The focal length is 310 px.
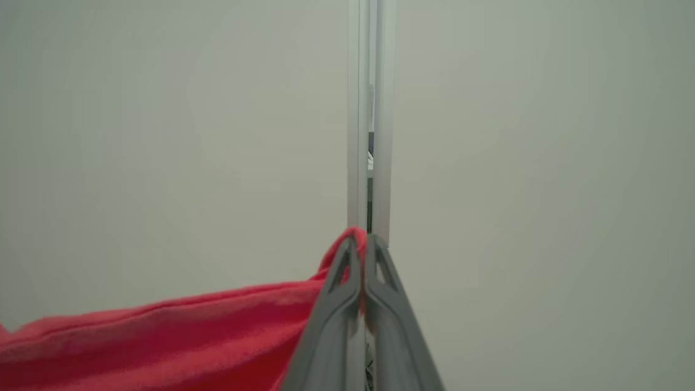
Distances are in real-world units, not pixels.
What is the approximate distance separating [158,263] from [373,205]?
0.479 meters

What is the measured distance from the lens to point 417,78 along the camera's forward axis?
545 mm

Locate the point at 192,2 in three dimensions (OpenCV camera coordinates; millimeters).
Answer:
(-304, -379, 626)

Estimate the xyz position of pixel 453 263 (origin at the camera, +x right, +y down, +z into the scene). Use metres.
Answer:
(0.189, 0.119, 0.534)

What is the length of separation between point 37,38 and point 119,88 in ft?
0.484

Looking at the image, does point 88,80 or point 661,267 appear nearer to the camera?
point 661,267

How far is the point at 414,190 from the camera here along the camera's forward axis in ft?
1.813

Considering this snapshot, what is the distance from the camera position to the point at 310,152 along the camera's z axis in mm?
585

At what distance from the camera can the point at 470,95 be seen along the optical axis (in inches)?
20.60

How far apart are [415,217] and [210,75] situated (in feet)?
1.588

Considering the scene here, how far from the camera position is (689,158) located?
43.5cm

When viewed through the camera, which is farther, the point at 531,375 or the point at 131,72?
the point at 131,72

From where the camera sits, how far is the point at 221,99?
0.619 meters

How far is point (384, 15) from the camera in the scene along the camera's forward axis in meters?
0.550

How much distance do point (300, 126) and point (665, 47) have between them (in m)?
0.604

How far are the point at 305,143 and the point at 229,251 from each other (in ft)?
0.879

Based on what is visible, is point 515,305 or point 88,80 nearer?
point 515,305

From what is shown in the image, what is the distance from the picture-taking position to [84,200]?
0.691 m

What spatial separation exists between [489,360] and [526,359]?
62 mm

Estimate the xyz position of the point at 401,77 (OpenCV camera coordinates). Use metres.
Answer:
(0.094, -0.210, 0.551)

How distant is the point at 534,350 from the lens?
1.628 ft
